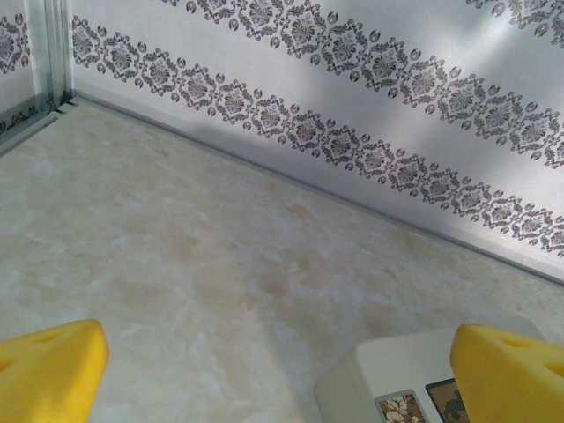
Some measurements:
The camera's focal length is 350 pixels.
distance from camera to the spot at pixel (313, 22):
18 in
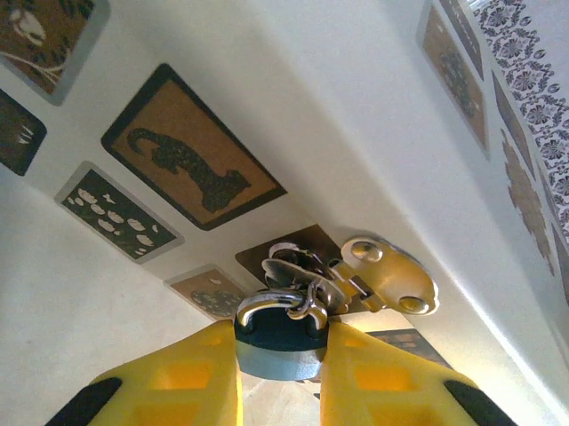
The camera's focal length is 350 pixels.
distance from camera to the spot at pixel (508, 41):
22 in
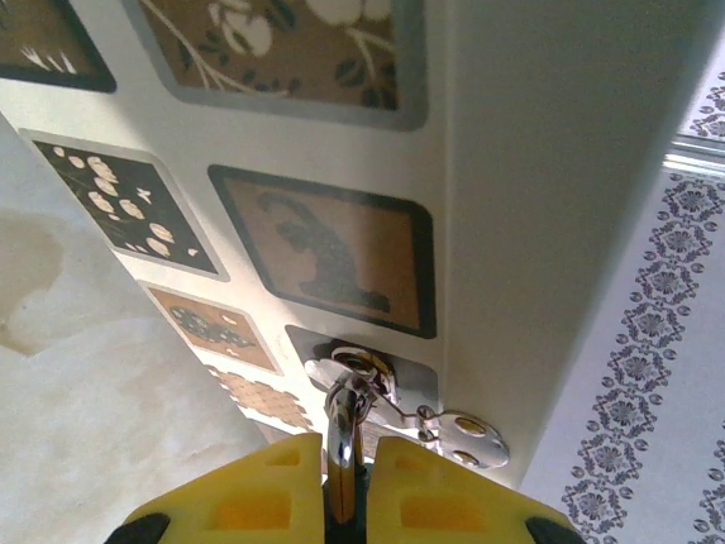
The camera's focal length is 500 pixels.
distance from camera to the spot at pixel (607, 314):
26 in
